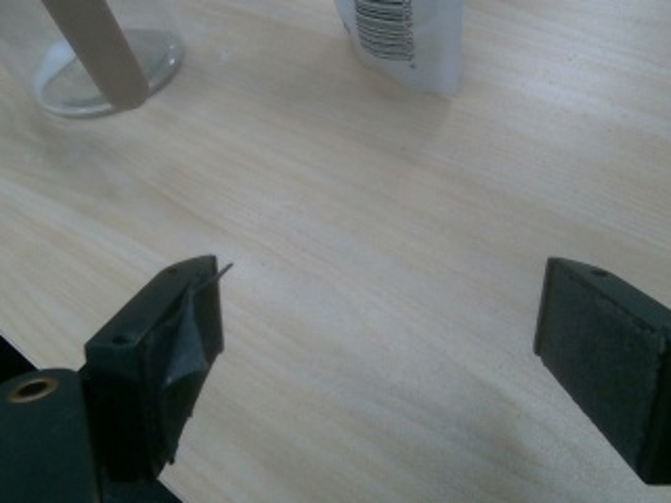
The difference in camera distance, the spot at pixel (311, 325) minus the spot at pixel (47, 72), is -2.1 in.
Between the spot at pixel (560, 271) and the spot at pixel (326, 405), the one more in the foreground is the spot at pixel (560, 271).
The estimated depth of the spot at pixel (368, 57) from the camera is 7.9 in.
